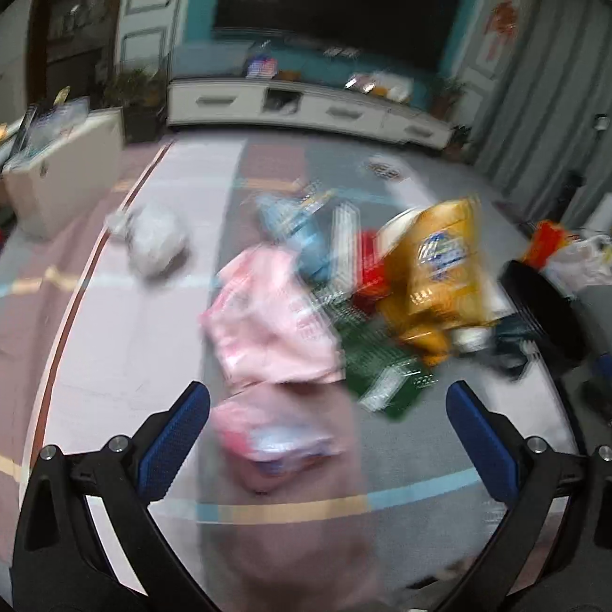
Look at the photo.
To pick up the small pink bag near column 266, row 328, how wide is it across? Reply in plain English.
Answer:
3.5 in wide.
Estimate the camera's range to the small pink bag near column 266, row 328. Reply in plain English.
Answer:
Roughly 8.2 in.
